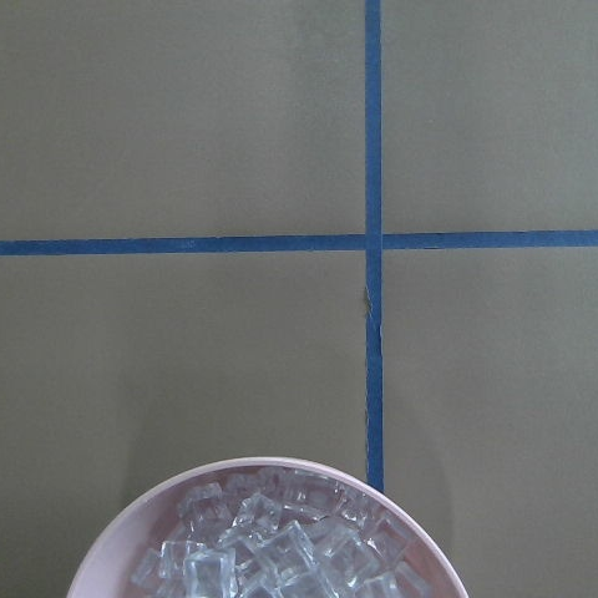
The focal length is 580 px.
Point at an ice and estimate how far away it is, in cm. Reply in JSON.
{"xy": [208, 569], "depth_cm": 29.7}
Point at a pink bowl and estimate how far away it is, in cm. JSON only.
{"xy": [148, 517], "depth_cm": 30.5}
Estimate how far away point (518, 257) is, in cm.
35.9
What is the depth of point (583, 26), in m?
0.363
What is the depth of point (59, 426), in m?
0.381
